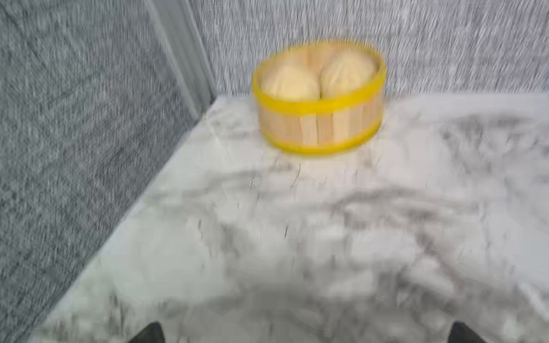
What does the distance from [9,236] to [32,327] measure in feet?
0.312

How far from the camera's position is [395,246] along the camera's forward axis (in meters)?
0.205

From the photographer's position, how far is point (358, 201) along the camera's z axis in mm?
241

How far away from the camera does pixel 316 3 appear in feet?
1.246

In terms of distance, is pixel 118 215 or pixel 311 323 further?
pixel 118 215

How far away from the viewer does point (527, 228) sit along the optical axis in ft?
0.635

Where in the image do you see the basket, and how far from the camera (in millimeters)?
[318,123], 287 millimeters

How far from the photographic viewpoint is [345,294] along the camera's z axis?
0.189 metres

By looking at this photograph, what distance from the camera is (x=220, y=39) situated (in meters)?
0.442

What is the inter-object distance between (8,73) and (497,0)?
1.691ft

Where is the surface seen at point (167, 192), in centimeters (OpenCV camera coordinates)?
(-10.7, 2.1, 29.9)

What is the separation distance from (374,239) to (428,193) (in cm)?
6.6

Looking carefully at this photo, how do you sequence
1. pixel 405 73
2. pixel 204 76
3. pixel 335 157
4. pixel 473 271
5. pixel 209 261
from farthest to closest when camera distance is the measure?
pixel 204 76
pixel 405 73
pixel 335 157
pixel 209 261
pixel 473 271

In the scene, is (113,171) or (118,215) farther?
(113,171)

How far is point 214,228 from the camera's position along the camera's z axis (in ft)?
0.827

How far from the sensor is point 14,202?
284 millimetres

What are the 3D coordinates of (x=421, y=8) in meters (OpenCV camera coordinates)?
(0.187, -0.194, 0.346)

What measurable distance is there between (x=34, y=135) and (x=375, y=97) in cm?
33.9
